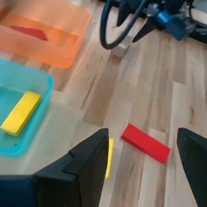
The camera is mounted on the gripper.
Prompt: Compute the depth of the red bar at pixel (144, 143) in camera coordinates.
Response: 13.0 inches

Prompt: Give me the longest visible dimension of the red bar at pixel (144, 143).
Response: 3.6 inches

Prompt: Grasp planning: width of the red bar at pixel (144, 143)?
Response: 1.2 inches

